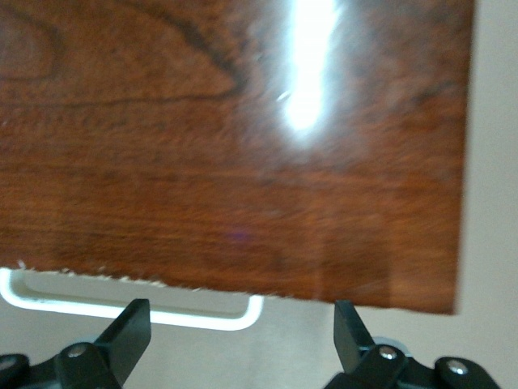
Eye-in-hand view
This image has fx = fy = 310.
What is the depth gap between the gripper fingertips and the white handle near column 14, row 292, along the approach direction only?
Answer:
The remaining forward travel before the fingers are even with the white handle near column 14, row 292 is 4.7 centimetres.
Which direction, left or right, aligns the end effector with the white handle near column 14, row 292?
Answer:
Relative to the end effector, the white handle near column 14, row 292 falls on the left.
